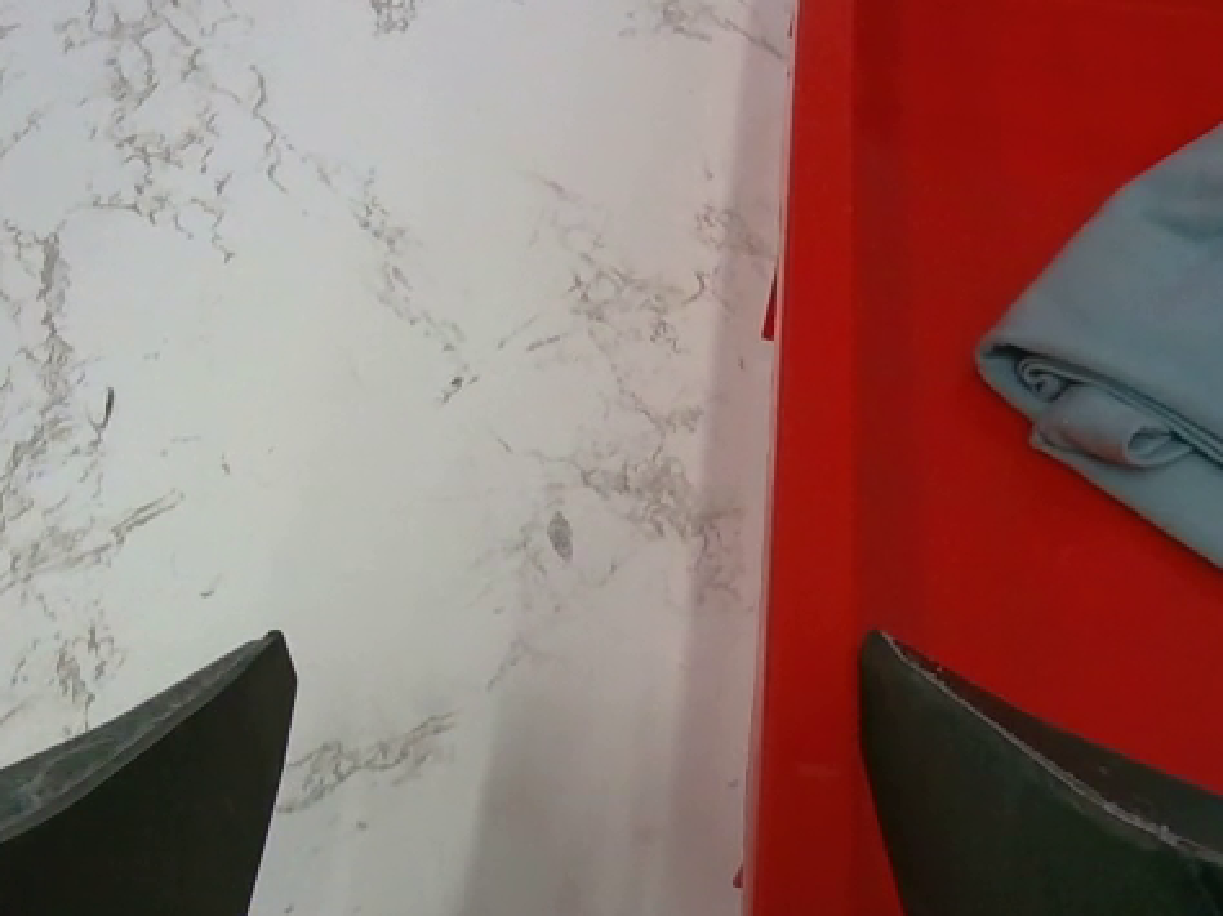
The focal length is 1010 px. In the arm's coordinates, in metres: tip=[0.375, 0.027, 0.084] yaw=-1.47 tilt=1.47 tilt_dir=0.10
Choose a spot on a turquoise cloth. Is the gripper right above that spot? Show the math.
Turquoise cloth: at (1211, 352)
Going straight down, the gripper lands at: (560, 831)
Offset right in the picture ≈ 0.162 m
Offset up in the picture ≈ 0.110 m
Picture right, in the arm's axes = (cos(yaw), sin(yaw)) = (cos(-1.47), sin(-1.47)) = (0.101, -0.995)
Picture up, in the arm's axes = (-sin(yaw), cos(yaw)) = (0.995, 0.101)
Move = offset right × picture right + offset up × picture up = 0.162 × (0.101, -0.995) + 0.110 × (0.995, 0.101) = (0.126, -0.150) m
Goal = tip + move = (0.375, 0.027) + (0.126, -0.150) = (0.501, -0.123) m
Length of the move = √(0.126² + (-0.150)²) = 0.196 m
Lined up (within 0.02 m)? 0.196 ≥ 0.02, so no
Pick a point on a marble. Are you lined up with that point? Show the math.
Marble: at (246, 269)
Going straight down, the gripper lands at: (560, 831)
Offset right in the picture ≈ -0.093 m
Offset up in the picture ≈ 0.163 m
Picture right, in the arm's axes = (cos(yaw), sin(yaw)) = (cos(-1.47), sin(-1.47)) = (0.101, -0.995)
Picture up, in the arm's axes = (-sin(yaw), cos(yaw)) = (0.995, 0.101)
Move = offset right × picture right + offset up × picture up = -0.093 × (0.101, -0.995) + 0.163 × (0.995, 0.101) = (0.153, 0.109) m
Goal = tip + move = (0.375, 0.027) + (0.153, 0.109) = (0.528, 0.136) m
Length of the move = √(0.153² + 0.109²) = 0.188 m
Lined up (within 0.02 m)? 0.188 ≥ 0.02, so no
